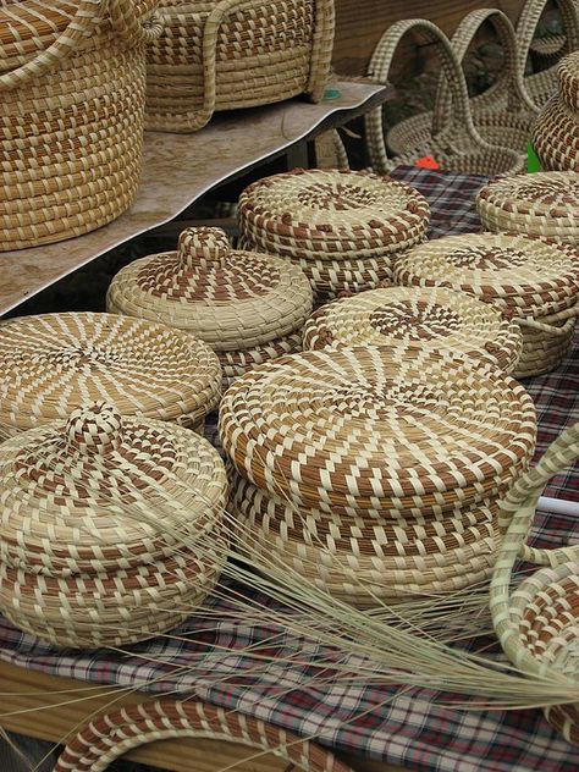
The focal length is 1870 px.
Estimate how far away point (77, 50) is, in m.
1.753
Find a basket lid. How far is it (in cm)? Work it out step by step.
Position in the image: (378, 429)
Edge pixels: (219, 426), (534, 429)
Size in the image = sqrt((534 - 219)**2 + (429 - 426)**2) = 315 px
Actual size ~ 23.9 cm
Distance from the camera = focal length * actual size / size in the image = 1870 * 23.9 / 315 = 141.9 cm
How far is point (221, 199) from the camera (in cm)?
255.4
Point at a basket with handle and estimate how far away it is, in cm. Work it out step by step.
Position in the image: (455, 131)
Edge pixels: (384, 33), (475, 172)
Size in the image = sqrt((475 - 384)**2 + (172 - 33)**2) = 166 px
Actual size ~ 24.6 cm
Distance from the camera = focal length * actual size / size in the image = 1870 * 24.6 / 166 = 277.1 cm
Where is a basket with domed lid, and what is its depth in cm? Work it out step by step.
Position in the image: (219, 298)
Edge pixels: (119, 274), (304, 320)
Size in the image = sqrt((304 - 119)**2 + (320 - 274)**2) = 191 px
Actual size ~ 17.5 cm
Distance from the camera = focal length * actual size / size in the image = 1870 * 17.5 / 191 = 171.3 cm
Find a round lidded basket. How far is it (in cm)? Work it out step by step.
Position in the image: (418, 324)
Edge pixels: (310, 316), (520, 334)
Size in the image = sqrt((520 - 310)**2 + (334 - 316)**2) = 211 px
Actual size ~ 18.6 cm
Distance from the camera = focal length * actual size / size in the image = 1870 * 18.6 / 211 = 164.8 cm
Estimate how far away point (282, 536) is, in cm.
140.9
